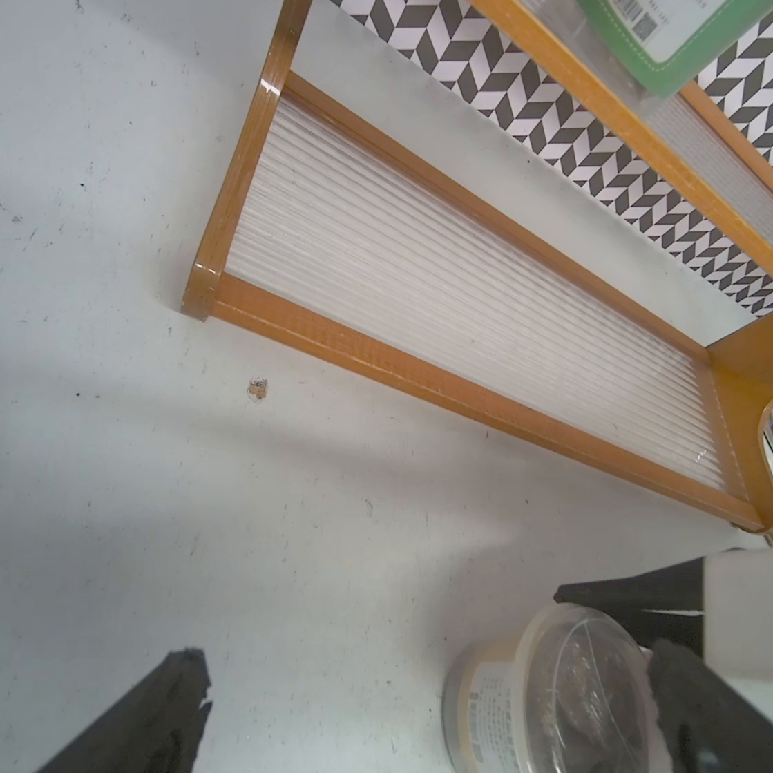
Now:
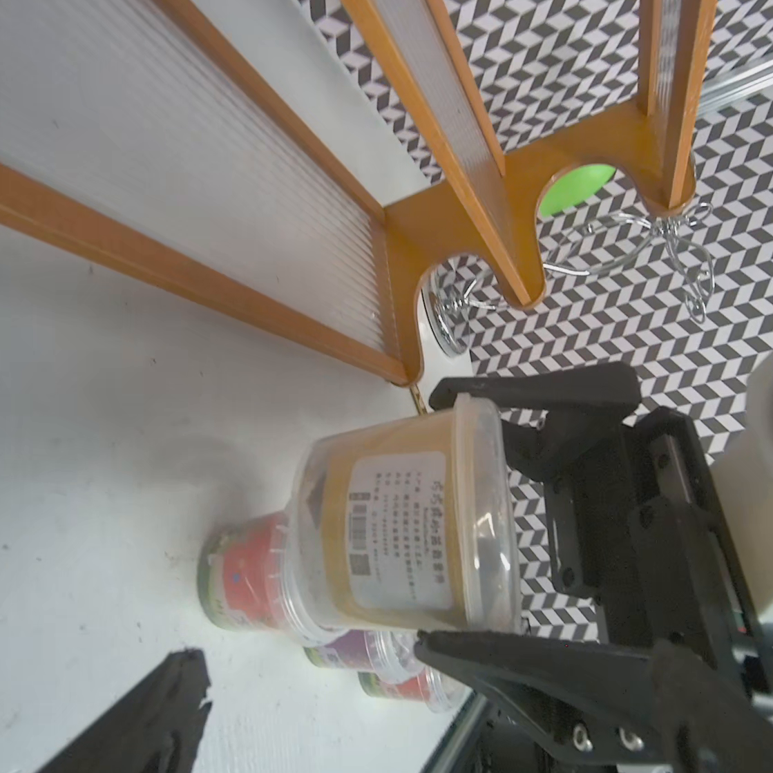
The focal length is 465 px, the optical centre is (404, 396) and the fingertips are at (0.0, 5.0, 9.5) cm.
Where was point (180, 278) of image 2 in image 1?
[546, 433]
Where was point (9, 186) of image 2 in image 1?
[439, 378]
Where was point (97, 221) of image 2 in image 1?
[485, 394]
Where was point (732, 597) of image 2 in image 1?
out of view
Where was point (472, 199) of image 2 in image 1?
out of view
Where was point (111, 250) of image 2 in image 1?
[497, 414]
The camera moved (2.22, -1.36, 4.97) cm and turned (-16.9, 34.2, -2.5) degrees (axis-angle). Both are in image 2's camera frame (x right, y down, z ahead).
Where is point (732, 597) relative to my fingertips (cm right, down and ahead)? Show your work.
Match in image 1: out of view, so can't triangulate
Depth by eye ≈ 14.7 cm
Right of the camera ≈ 10.3 cm
Down from the camera ≈ 5.9 cm
Offset = (right, down, depth) − fingertips = (10.3, 5.9, 14.7) − (0.0, 5.0, 9.5) = (10.3, 0.9, 5.2) cm
Would closing now pinch that exact spot? no
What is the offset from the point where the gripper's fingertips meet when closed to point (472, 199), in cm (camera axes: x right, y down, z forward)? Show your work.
Match in image 1: out of view, so can't triangulate
Depth by eye ≈ 28.3 cm
Right of the camera ≈ 4.1 cm
Down from the camera ≈ -11.3 cm
Offset = (right, down, depth) − fingertips = (4.1, -11.3, 28.3) − (0.0, 5.0, 9.5) = (4.1, -16.3, 18.8) cm
Would closing now pinch that exact spot? no
